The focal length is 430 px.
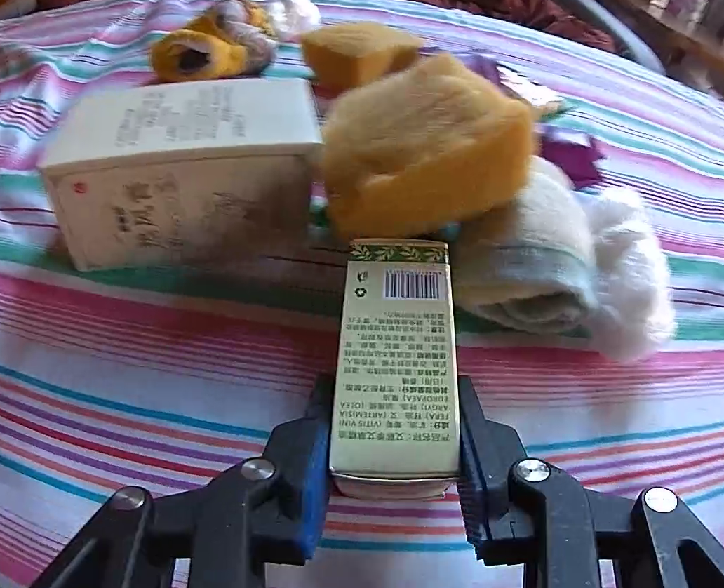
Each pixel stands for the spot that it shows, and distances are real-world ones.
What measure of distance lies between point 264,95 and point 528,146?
9.6cm

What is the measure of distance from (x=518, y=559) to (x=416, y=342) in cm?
5.8

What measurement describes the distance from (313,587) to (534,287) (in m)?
0.116

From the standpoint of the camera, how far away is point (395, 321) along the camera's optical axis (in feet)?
0.362

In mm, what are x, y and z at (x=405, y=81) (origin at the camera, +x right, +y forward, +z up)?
(15, 143, 77)

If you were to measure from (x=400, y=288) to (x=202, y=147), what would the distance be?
74 millimetres

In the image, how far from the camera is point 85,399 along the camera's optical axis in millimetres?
119

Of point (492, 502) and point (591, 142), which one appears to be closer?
point (492, 502)

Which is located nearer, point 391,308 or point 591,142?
point 391,308

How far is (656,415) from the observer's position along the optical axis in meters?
0.141

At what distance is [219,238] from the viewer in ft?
0.493

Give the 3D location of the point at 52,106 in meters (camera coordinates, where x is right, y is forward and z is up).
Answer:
(-0.217, 0.220, 0.125)

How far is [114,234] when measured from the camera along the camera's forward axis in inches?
5.35

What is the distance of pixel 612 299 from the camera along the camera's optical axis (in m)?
0.141

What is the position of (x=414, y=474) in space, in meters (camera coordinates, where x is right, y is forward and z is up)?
(0.011, 0.090, -0.040)

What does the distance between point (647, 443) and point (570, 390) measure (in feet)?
0.135

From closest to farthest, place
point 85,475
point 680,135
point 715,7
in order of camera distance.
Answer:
point 85,475
point 680,135
point 715,7

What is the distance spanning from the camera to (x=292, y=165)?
13.2 centimetres

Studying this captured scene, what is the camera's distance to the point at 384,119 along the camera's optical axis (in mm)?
136

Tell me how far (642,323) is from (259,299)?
0.142 m

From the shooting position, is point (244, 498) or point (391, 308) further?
point (391, 308)

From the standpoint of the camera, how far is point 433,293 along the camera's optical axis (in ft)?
0.379

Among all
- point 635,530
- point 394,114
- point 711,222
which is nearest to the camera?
point 635,530
